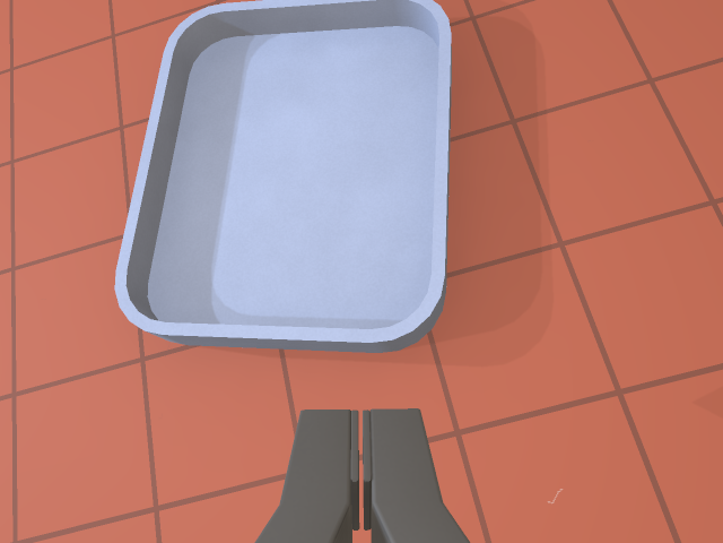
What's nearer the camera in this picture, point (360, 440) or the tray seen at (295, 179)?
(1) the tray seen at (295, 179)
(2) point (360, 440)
2
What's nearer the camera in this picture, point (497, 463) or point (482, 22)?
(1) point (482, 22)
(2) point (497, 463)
2
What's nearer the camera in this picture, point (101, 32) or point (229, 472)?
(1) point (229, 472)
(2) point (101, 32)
1
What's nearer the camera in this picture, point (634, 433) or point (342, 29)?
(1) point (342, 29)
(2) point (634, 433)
2
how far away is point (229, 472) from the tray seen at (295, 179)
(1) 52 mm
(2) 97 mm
2
